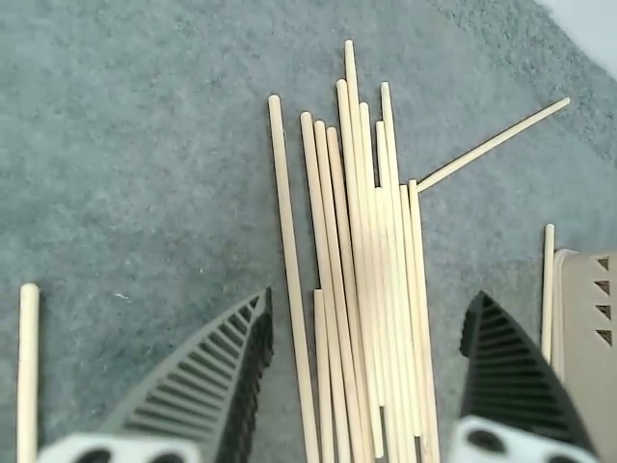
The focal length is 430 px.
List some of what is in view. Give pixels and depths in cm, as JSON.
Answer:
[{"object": "grey tabletop", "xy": [125, 145], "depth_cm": 18.0}]

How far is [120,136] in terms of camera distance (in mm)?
180

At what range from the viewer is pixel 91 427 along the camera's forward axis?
161 mm

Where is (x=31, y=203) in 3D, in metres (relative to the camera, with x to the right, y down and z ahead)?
(-0.102, -0.011, 0.161)

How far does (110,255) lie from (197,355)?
0.313 feet

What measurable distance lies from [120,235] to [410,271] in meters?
0.150

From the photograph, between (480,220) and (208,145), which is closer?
(208,145)

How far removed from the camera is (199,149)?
19.6cm

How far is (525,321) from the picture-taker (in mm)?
293

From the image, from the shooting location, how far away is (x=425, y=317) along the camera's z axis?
244mm

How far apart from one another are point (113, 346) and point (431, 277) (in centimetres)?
17.2

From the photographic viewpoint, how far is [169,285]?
181 mm

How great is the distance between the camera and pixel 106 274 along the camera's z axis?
6.69 inches

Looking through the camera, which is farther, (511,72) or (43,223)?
(511,72)

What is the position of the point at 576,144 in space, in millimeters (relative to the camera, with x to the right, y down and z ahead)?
(219, -72, 355)

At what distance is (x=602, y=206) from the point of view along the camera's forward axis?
0.361m

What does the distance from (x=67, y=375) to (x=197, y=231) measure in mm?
73
